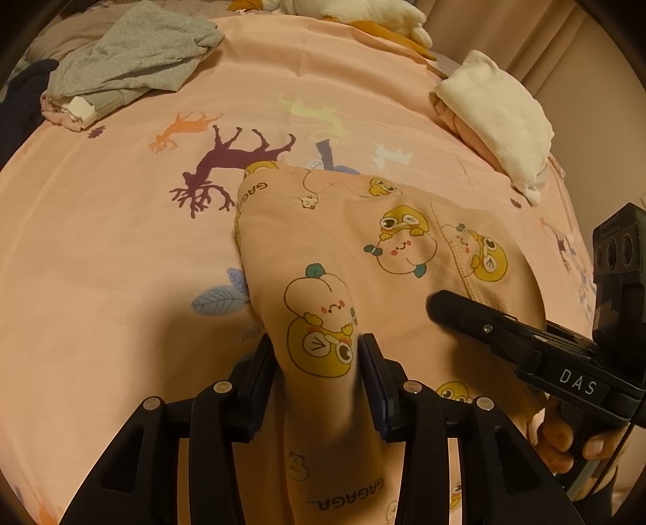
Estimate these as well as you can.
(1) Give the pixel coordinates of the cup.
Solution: I don't see the cup anywhere in the frame.
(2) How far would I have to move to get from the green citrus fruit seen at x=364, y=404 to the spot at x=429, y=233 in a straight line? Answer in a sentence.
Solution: I can't find the green citrus fruit in this picture.
